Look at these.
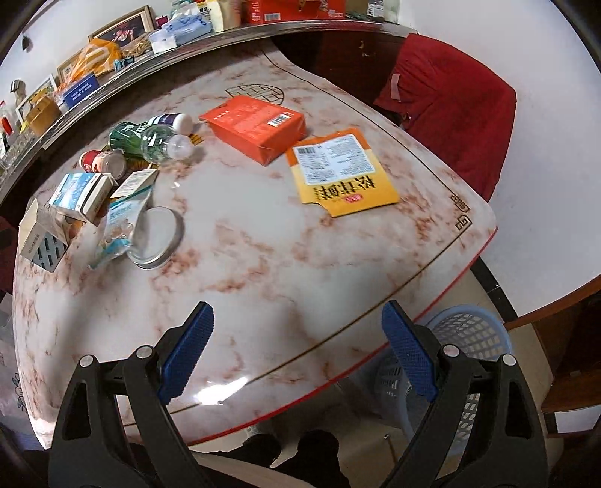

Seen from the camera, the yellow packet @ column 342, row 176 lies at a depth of 290 mm.
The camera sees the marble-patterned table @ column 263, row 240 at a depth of 255 mm.
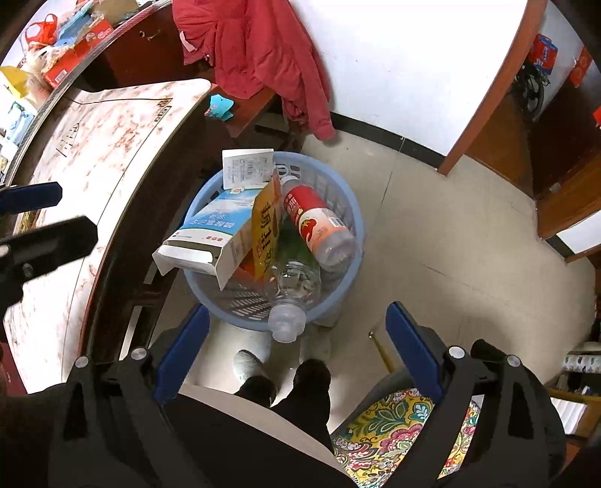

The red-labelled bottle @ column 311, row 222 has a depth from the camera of 273 mm.
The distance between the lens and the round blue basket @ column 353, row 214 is 296 mm.
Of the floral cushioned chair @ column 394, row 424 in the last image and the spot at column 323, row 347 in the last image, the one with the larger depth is the spot at column 323, row 347 in the last image.
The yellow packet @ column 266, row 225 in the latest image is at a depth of 252 mm.
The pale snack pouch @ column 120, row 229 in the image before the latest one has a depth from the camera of 230 mm.
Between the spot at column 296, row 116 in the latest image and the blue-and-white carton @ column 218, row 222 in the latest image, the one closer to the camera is the blue-and-white carton @ column 218, row 222 in the latest image.
